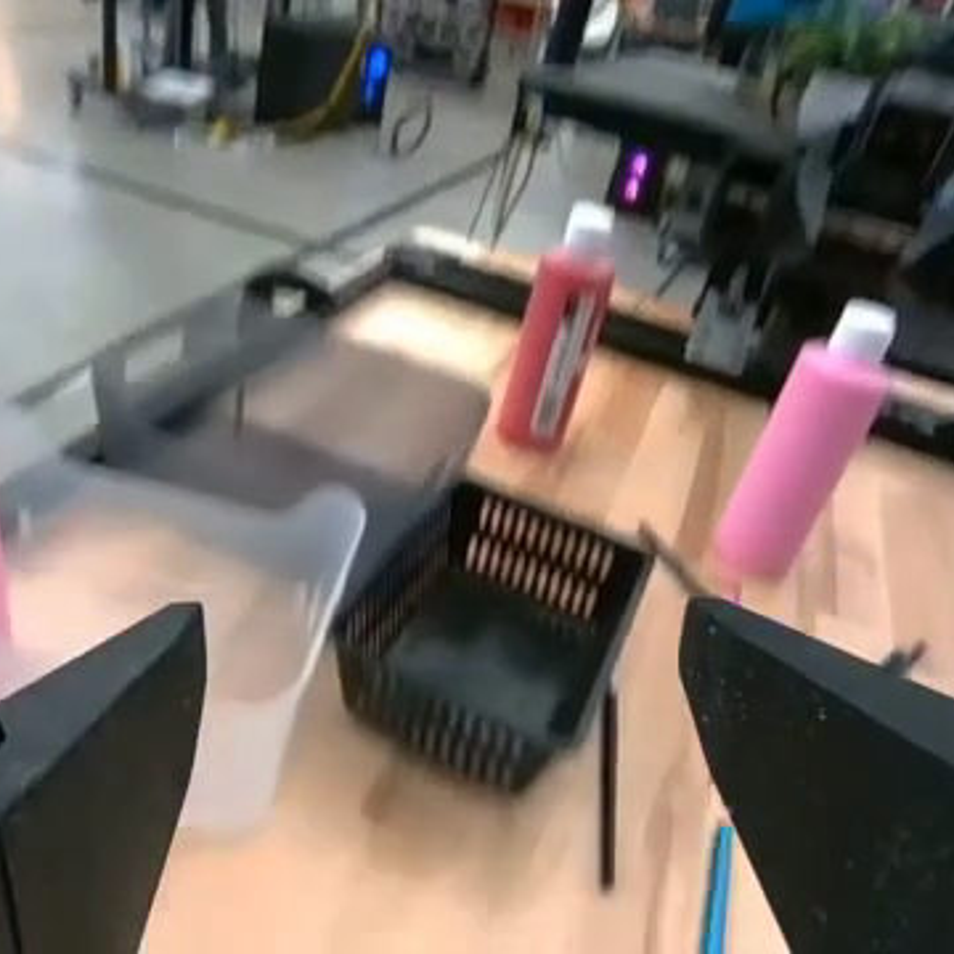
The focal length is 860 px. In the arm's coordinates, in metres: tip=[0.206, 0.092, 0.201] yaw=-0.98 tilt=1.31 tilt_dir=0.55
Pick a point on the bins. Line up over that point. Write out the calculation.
Bins: at (480, 637)
Where the gripper would land: below the picture
Gap right in the picture ≈ 0.079 m
Gap up in the picture ≈ 0.237 m
Picture right, in the arm's axes = (cos(yaw), sin(yaw)) = (cos(-0.98), sin(-0.98)) = (0.557, -0.830)
Picture up, in the arm's axes = (-sin(yaw), cos(yaw)) = (0.830, 0.557)
Move = gap right × picture right + gap up × picture up = 0.079 × (0.557, -0.830) + 0.237 × (0.830, 0.557) = (0.241, 0.066) m
Target = tip + move = (0.206, 0.092) + (0.241, 0.066) = (0.447, 0.158) m
Length of the move = √(0.241² + 0.066²) = 0.250 m
Already lined up (within 0.02 m)? 0.250 ≥ 0.02, so no
